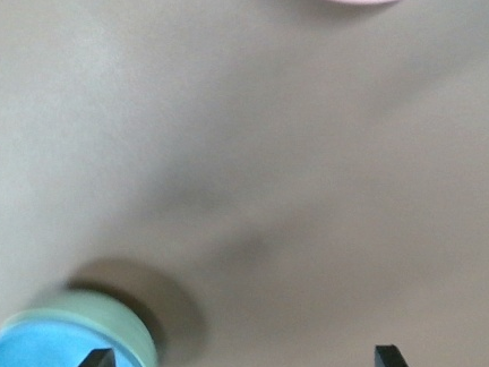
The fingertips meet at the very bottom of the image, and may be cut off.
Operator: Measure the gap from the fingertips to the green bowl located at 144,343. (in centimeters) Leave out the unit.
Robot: 20.2
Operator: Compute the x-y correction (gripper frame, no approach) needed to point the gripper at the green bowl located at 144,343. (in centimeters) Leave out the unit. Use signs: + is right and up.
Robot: -8.9, -7.6
